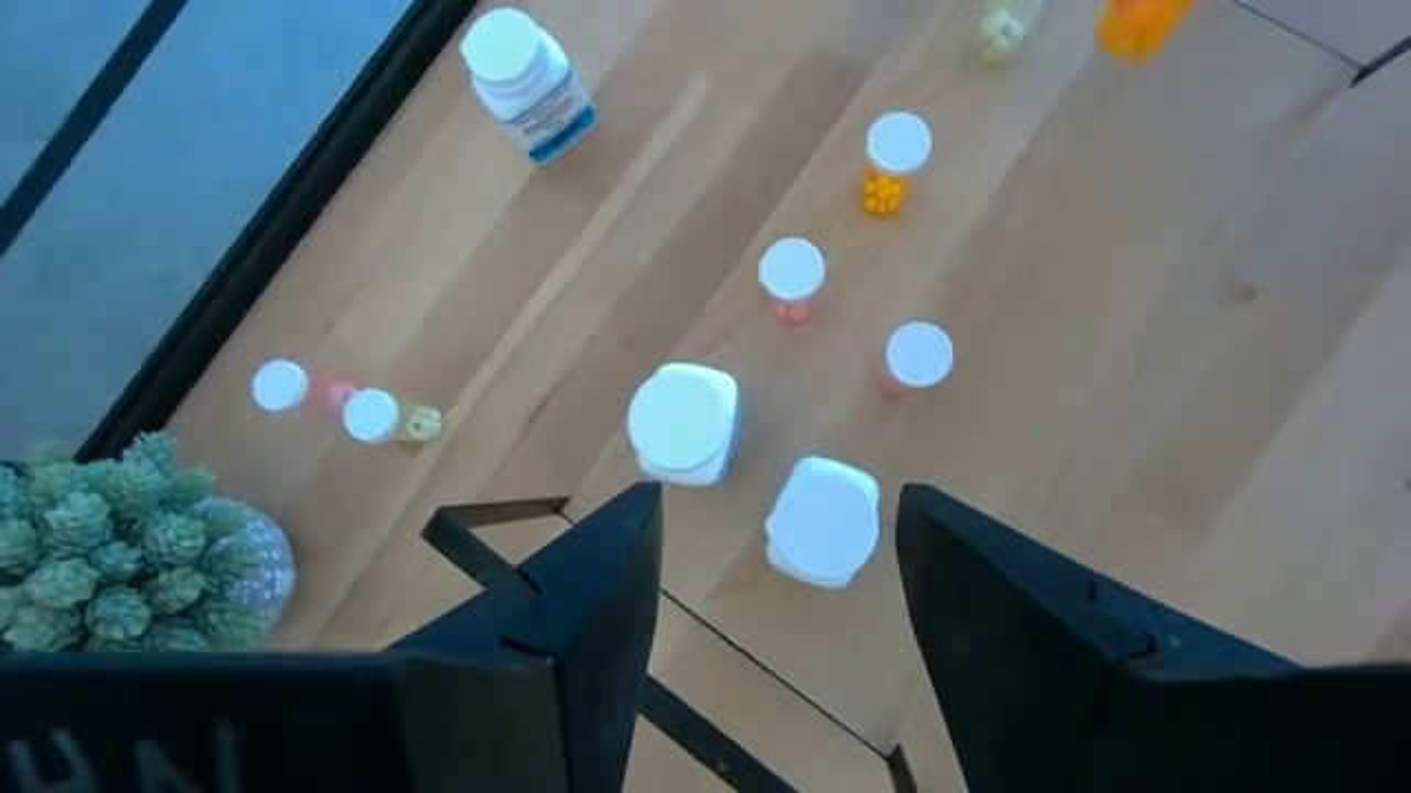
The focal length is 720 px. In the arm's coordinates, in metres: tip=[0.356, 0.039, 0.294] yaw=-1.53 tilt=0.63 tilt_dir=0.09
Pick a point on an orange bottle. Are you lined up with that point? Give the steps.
Orange bottle: pixel (1129, 36)
Going straight down, the gripper lands at: (753, 581)
Offset right in the picture ≈ 0.123 m
Offset up in the picture ≈ 0.165 m
Picture right, in the arm's axes = (cos(yaw), sin(yaw)) = (cos(-1.53), sin(-1.53)) = (0.041, -0.999)
Picture up, in the arm's axes = (-sin(yaw), cos(yaw)) = (0.999, 0.041)
Move = offset right · picture right + offset up · picture up = 0.123 · (0.041, -0.999) + 0.165 · (0.999, 0.041) = (0.170, -0.116) m
New position = tip + move = (0.356, 0.039) + (0.170, -0.116) = (0.526, -0.077) m
Distance to move = √(0.170² + (-0.116)²) = 0.206 m
Lined up (within 0.02 m)? 0.206 ≥ 0.02, so no
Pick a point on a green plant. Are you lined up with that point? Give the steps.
Green plant: pixel (120, 565)
Going straight down, the gripper lands at: (753, 581)
Offset right in the picture ≈ -0.278 m
Offset up in the picture ≈ 0.004 m
Picture right, in the arm's axes = (cos(yaw), sin(yaw)) = (cos(-1.53), sin(-1.53)) = (0.041, -0.999)
Picture up, in the arm's axes = (-sin(yaw), cos(yaw)) = (0.999, 0.041)
Move = offset right · picture right + offset up · picture up = -0.278 · (0.041, -0.999) + 0.004 · (0.999, 0.041) = (-0.007, 0.278) m
New position = tip + move = (0.356, 0.039) + (-0.007, 0.278) = (0.349, 0.317) m
Distance to move = √((-0.007)² + 0.278²) = 0.278 m
Lined up (within 0.02 m)? 0.278 ≥ 0.02, so no
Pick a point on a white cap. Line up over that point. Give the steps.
White cap: pixel (898, 133)
Going straight down, the gripper lands at: (753, 581)
Offset right in the picture ≈ 0.063 m
Offset up in the picture ≈ 0.181 m
Picture right, in the arm's axes = (cos(yaw), sin(yaw)) = (cos(-1.53), sin(-1.53)) = (0.041, -0.999)
Picture up, in the arm's axes = (-sin(yaw), cos(yaw)) = (0.999, 0.041)
Move = offset right · picture right + offset up · picture up = 0.063 · (0.041, -0.999) + 0.181 · (0.999, 0.041) = (0.183, -0.056) m
New position = tip + move = (0.356, 0.039) + (0.183, -0.056) = (0.539, -0.017) m
Distance to move = √(0.183² + (-0.056)²) = 0.191 m
Lined up already (within 0.02 m)? 0.191 ≥ 0.02, so no
